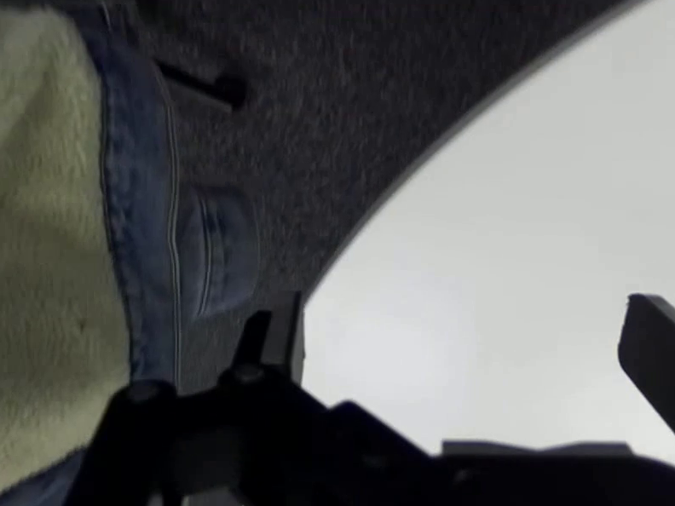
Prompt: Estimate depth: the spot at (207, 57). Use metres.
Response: 1.093 m

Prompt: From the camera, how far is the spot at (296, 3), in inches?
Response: 40.2 in

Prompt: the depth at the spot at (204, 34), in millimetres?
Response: 1070 mm

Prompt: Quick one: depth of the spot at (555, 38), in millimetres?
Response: 993 mm

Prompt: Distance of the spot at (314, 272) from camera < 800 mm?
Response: no

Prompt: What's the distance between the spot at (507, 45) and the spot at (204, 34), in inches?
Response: 21.5 in

